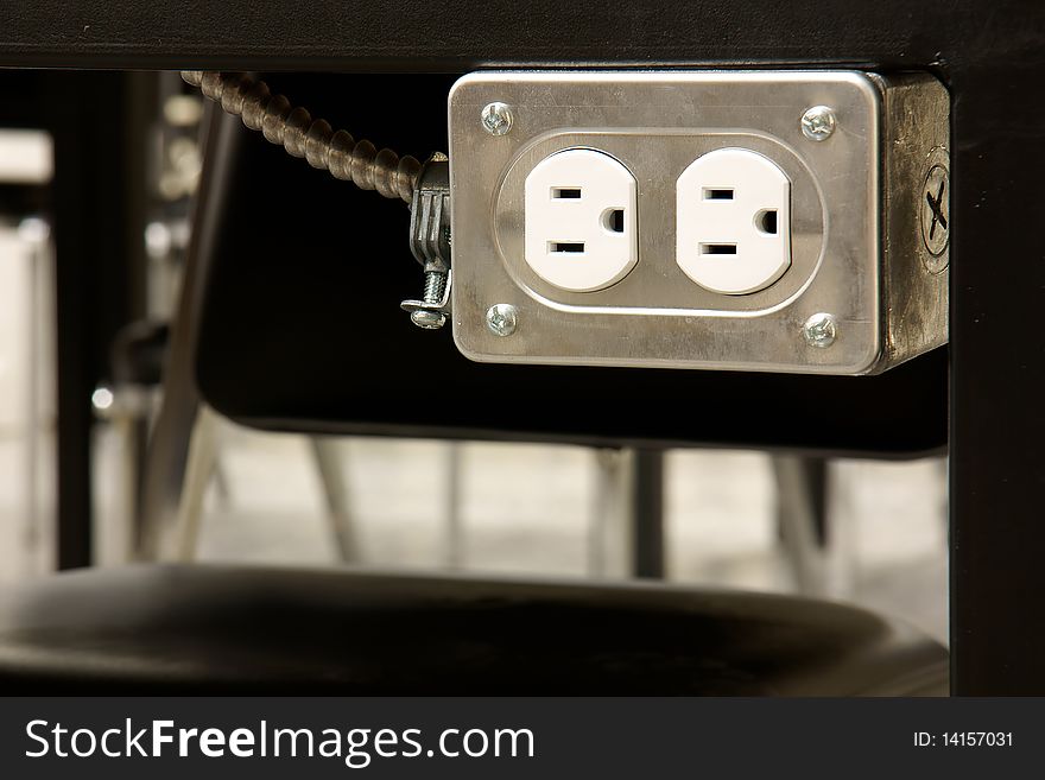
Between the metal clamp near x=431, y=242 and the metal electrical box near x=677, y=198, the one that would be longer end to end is the metal electrical box.
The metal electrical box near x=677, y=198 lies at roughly 59 cm from the camera.
